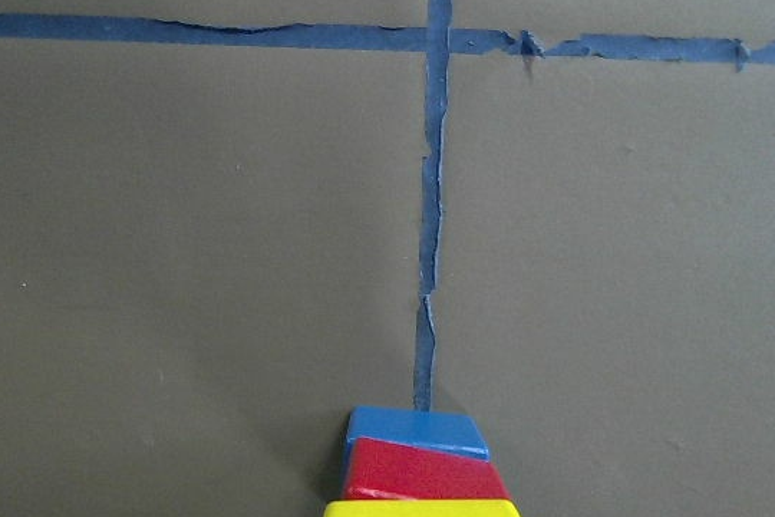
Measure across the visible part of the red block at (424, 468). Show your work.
True size ≈ 4.8 cm
Edge pixels: (349, 468), (494, 468)
Size in the image = 494 − 349 = 145 px
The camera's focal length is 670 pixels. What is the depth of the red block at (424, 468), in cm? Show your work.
Depth = focal length × true size ÷ size in the image = 670 × 4.8 ÷ 145 = 22.2 cm
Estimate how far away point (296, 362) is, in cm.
27.9
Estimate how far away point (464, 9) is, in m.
0.272
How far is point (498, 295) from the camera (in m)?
0.278
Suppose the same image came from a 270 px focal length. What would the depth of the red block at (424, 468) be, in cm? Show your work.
Depth = focal length × true size ÷ size in the image = 270 × 4.8 ÷ 145 = 8.9 cm
